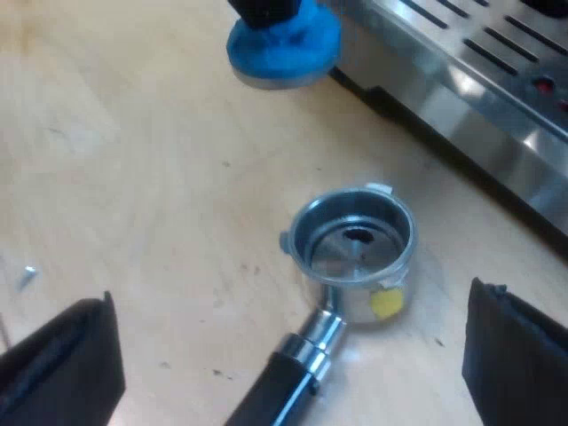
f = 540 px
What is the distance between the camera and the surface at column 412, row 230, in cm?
23.5 centimetres

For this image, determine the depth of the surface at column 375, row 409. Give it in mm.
235 millimetres

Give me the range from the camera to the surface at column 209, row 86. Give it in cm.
36.4 centimetres

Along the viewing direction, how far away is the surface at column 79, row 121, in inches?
14.0 inches

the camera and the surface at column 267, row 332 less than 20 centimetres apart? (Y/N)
N

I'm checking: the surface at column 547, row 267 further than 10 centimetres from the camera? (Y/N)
Y

